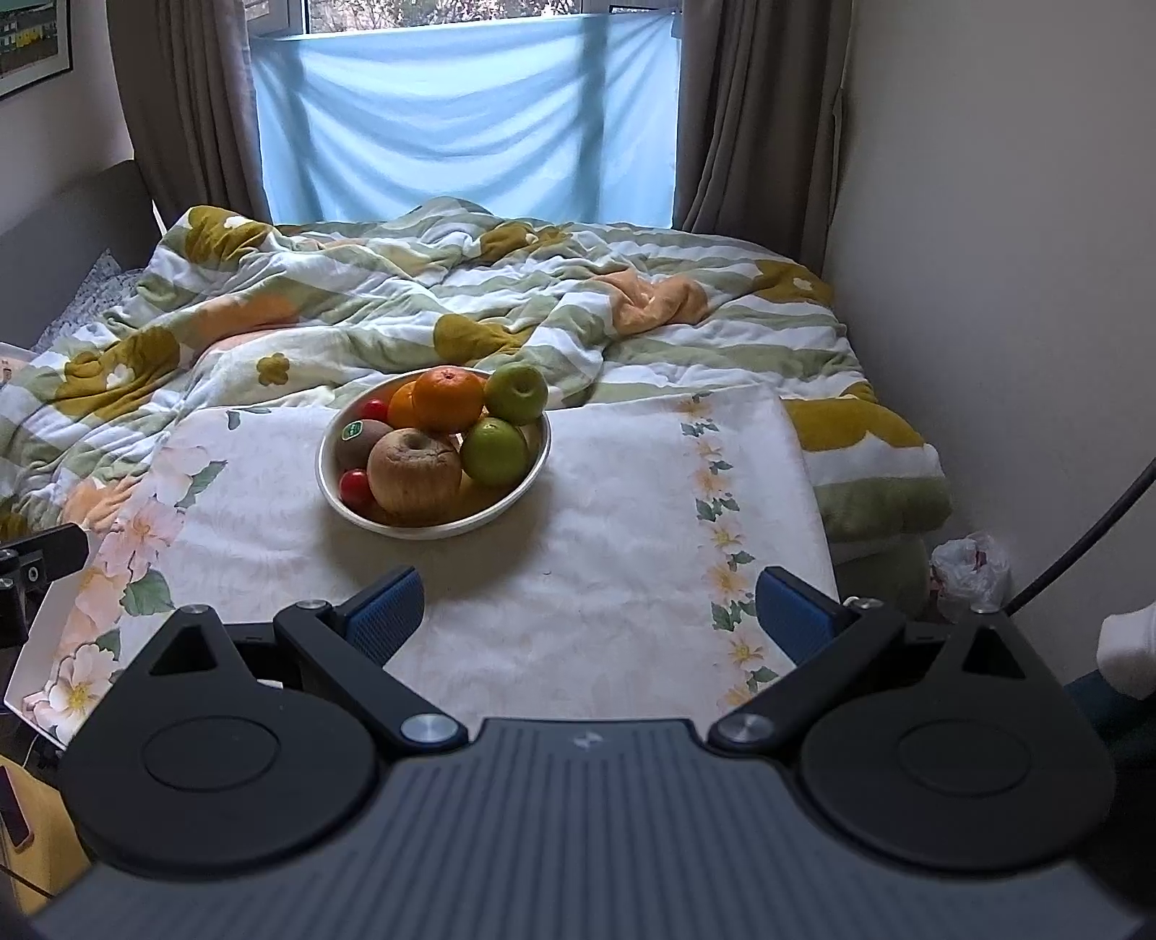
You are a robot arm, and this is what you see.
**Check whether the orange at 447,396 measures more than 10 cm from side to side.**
Nope.

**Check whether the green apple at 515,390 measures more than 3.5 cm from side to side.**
Yep.

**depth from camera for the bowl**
About 40.0 cm.

